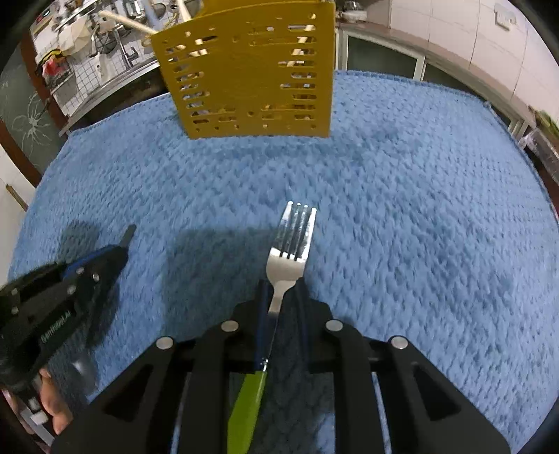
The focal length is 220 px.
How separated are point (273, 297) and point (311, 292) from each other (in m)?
0.02

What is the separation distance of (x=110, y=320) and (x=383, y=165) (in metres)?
0.26

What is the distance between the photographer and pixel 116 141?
241 mm

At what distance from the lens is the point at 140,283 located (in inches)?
5.12

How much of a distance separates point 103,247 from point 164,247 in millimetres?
77

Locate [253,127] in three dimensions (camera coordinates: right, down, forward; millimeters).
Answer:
(-25, -97, 189)

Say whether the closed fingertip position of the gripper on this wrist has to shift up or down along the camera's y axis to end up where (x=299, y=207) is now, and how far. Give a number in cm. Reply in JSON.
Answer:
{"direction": "up", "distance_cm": 5.1}

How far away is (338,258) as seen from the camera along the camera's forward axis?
0.425 feet

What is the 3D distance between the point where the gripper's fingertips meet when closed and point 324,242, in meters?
0.04

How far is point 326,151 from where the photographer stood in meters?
0.18

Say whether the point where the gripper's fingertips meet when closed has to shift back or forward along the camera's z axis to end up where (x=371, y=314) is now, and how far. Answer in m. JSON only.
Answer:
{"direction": "back", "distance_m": 0.019}

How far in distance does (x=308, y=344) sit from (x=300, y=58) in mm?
178

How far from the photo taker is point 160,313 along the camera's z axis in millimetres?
119

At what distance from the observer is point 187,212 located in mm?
156

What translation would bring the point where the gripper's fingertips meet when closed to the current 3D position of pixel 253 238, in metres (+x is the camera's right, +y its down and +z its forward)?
(-0.019, -0.031, 0.012)

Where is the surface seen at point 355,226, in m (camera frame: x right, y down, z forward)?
(0.051, -0.002, 0.139)

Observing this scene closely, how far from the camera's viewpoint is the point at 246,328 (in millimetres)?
80

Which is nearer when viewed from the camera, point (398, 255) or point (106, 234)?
point (398, 255)

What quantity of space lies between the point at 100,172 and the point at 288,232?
269 millimetres

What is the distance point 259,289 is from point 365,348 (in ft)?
0.20

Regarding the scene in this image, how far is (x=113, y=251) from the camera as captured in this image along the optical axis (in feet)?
0.42

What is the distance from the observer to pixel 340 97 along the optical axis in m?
0.23

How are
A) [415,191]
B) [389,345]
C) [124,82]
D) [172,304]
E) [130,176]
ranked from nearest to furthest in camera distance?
[389,345] → [172,304] → [415,191] → [130,176] → [124,82]

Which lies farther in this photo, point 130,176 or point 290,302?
point 130,176

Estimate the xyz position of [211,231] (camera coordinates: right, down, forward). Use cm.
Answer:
(-4.8, 0.2, 14.6)

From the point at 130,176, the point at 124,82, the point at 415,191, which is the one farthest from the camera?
the point at 124,82

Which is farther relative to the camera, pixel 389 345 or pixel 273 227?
pixel 273 227
